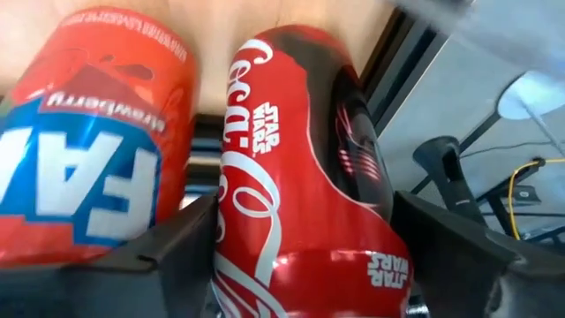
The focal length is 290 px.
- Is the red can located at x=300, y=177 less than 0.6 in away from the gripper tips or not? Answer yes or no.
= no
